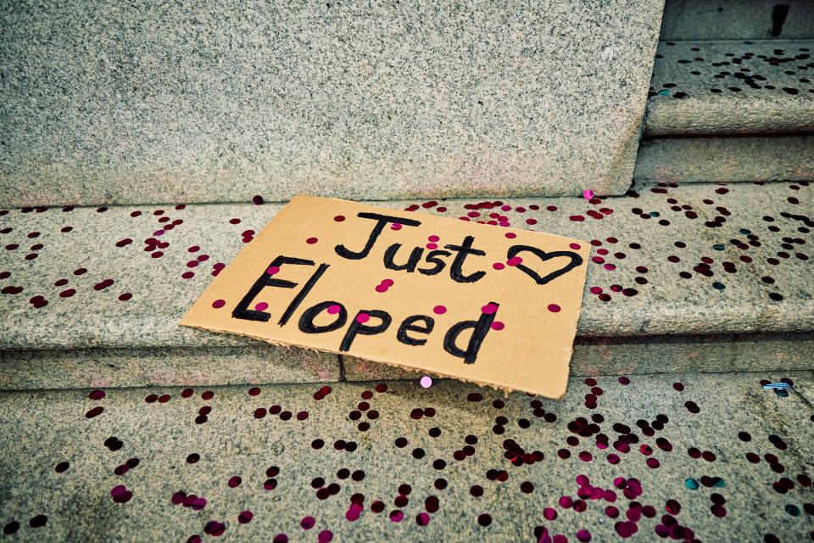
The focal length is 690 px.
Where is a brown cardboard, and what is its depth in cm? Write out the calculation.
Position in the image: (360, 288)
Edges: (221, 271), (577, 311)
Apparent span = √((577 − 221)² + (311 − 271)²) = 358 px
Physical span ≈ 44.0 cm
Distance = focal length × physical span ÷ apparent span = 690 × 44.0 ÷ 358 = 84.8 cm
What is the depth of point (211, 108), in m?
0.98
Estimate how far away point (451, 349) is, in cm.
77.4
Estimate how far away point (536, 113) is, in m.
0.97
